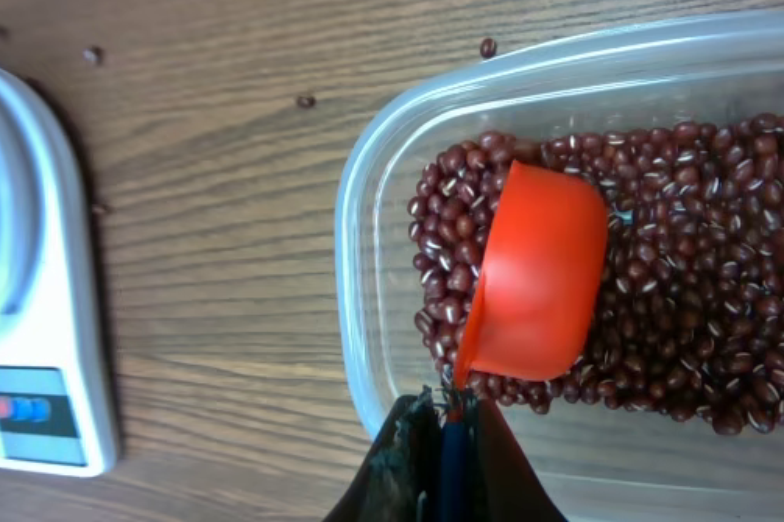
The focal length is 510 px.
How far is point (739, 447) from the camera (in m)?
0.178
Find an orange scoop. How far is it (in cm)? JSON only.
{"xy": [544, 256], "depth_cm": 12.6}
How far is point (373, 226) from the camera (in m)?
0.211
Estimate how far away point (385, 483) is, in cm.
6.2
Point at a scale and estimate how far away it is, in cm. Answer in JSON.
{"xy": [41, 426], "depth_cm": 26.3}
